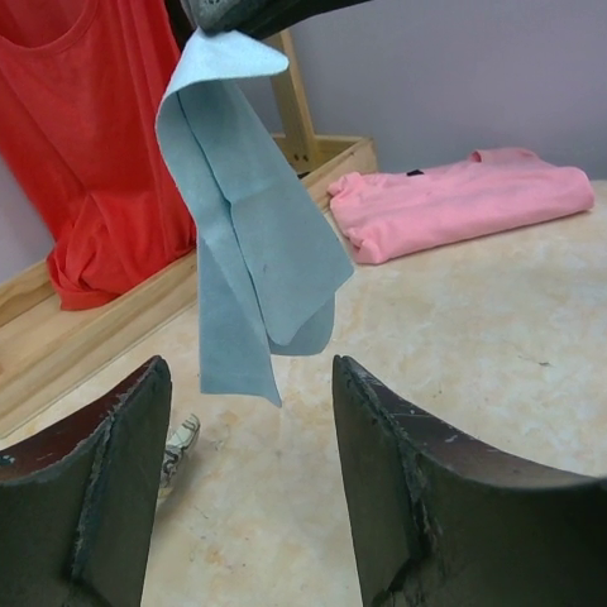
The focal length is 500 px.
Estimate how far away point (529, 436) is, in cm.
30.9
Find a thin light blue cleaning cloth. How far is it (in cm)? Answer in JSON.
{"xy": [248, 253], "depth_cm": 15.8}
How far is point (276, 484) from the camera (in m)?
0.34
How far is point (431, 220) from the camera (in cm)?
50.1
